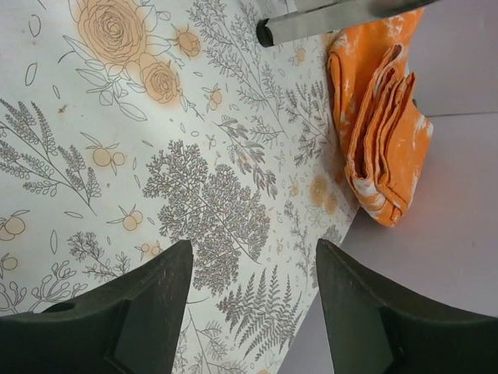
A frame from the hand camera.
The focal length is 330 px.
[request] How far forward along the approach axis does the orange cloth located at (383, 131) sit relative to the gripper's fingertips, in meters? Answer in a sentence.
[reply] Along the tool axis, the orange cloth located at (383, 131) sits beyond the tool tip by 0.241m.
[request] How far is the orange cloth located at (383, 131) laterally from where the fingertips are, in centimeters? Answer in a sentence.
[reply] The TCP must translate sideways to align with the orange cloth located at (383, 131), by 15.4cm right.
